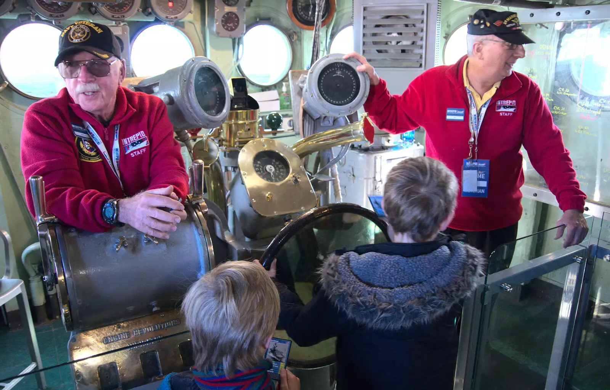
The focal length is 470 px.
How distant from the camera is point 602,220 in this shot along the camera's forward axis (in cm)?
171

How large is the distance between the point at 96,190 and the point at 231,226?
99cm

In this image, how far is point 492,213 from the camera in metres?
2.16

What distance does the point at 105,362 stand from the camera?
1336 mm

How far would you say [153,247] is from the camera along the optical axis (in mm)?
1486

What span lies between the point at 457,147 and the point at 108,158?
1.49 metres

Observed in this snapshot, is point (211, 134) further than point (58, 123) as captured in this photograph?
Yes

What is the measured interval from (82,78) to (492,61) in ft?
5.35

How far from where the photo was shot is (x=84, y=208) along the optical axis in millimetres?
1387

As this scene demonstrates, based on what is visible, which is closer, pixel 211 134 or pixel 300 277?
pixel 300 277

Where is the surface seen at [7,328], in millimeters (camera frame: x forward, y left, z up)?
(3314, 2112, -947)

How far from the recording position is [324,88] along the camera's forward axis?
7.36ft

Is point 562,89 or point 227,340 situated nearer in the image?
point 227,340

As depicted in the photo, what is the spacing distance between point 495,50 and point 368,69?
55cm

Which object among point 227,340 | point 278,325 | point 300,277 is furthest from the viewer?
point 300,277

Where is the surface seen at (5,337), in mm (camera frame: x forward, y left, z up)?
(3205, 2058, -976)

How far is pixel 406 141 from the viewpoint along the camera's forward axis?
3.80m

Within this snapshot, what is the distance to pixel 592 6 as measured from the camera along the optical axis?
286 centimetres

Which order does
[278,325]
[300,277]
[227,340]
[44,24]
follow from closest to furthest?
[227,340] → [278,325] → [300,277] → [44,24]

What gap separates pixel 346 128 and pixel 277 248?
3.60 feet

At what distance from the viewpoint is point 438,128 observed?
7.20 feet

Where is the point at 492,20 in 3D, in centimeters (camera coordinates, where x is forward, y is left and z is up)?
(199, -80, 74)

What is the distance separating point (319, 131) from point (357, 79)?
456mm
